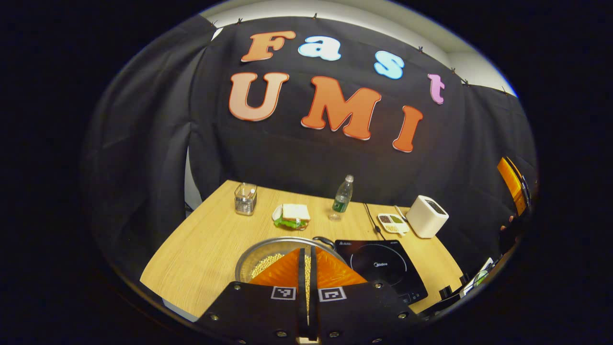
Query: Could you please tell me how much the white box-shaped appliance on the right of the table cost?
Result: I'm sorry, but the photo can't tell me its price.
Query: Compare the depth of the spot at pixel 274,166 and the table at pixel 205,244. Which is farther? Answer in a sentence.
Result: For the spot at pixel 274,166 versus the table at pixel 205,244, the deeper object is the spot at pixel 274,166.
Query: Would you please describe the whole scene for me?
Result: A light wooden table stands in front of a black curtain decorated with large colourful letters spelling "Fast UMI". On the table are a black cooktop, a round metal pan, a white box-shaped appliance and several smaller items. A gripper with orange fingers and black-and-white markers reaches in from the bottom of the view.
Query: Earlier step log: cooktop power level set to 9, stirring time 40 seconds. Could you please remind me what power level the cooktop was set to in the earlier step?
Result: The cooktop was set to power level 9.
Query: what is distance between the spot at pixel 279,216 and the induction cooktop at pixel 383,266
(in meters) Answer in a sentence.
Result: Measured in 3D, the distance from the spot at pixel 279,216 to the induction cooktop at pixel 383,266 is 0.377 meters.
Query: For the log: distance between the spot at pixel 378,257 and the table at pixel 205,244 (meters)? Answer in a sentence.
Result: The spot at pixel 378,257 and the table at pixel 205,244 are 0.496 meters apart.
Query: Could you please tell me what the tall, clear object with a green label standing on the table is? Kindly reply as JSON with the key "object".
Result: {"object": "bottle"}
